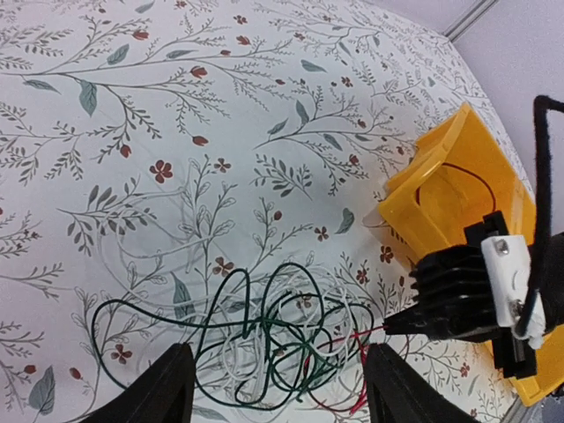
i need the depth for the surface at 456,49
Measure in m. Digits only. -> 0.636
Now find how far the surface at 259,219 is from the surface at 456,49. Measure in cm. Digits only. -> 77.9
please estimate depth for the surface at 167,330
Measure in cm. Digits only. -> 16.5
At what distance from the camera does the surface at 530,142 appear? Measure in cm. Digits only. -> 52.2
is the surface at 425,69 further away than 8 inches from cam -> yes
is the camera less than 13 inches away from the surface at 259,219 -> yes
